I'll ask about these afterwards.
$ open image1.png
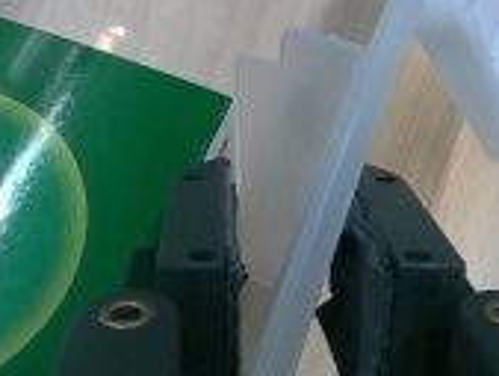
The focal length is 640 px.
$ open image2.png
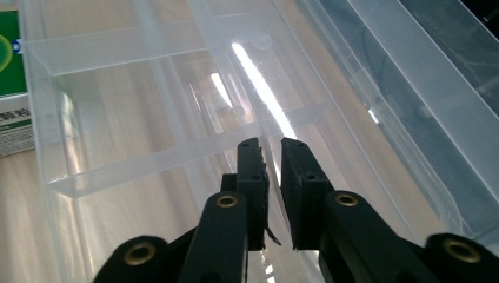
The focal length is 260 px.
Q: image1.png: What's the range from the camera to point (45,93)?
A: Approx. 111 millimetres
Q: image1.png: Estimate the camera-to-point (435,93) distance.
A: Approx. 210 millimetres
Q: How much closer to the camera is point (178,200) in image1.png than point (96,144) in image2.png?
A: 175 millimetres
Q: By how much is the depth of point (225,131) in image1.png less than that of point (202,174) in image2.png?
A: 165 millimetres
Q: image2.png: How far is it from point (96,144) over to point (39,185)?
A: Approx. 59 millimetres
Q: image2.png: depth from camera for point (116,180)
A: Approx. 250 millimetres
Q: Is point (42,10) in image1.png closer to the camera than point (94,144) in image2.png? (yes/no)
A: Yes
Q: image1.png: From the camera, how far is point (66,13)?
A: Approx. 227 millimetres
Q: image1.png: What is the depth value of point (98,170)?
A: Approx. 105 millimetres
